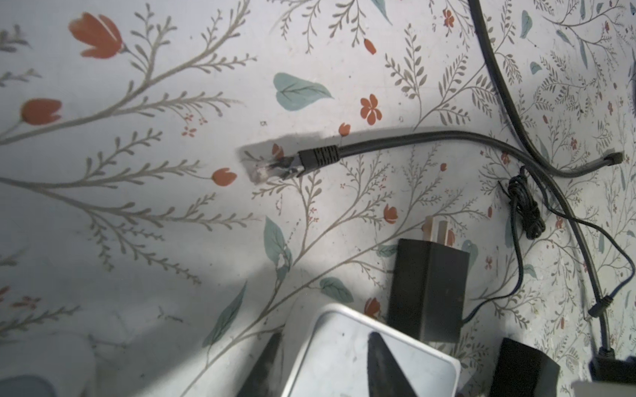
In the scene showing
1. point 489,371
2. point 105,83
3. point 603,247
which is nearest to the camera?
point 105,83

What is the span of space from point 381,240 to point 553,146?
23.8 centimetres

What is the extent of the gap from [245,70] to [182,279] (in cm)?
9.1

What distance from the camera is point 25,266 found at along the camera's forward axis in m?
0.086

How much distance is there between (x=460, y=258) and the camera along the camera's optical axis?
5.63 inches

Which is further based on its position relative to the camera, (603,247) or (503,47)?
(603,247)

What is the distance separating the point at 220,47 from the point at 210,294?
0.103m

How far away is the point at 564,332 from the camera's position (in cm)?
24.2

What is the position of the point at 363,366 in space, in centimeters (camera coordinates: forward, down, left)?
(11.3, 7.1, -2.1)

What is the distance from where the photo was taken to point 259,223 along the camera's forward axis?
12.0cm

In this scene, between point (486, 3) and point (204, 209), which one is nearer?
point (204, 209)

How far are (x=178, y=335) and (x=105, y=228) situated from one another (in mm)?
48

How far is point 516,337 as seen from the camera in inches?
8.14

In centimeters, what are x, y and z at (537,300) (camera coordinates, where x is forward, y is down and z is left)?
(22.4, 8.7, -20.0)

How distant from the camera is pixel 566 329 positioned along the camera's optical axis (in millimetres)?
244

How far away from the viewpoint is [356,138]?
0.147m

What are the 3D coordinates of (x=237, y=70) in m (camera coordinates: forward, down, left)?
(0.120, -0.055, 0.037)

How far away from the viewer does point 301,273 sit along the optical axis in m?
0.128

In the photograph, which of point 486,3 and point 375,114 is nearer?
point 375,114

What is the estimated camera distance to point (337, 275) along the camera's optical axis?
0.137m

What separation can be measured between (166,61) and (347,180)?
0.319ft

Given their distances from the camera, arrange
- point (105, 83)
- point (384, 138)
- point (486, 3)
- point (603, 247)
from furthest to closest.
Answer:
point (603, 247)
point (486, 3)
point (384, 138)
point (105, 83)

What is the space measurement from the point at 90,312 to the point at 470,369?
0.738 feet
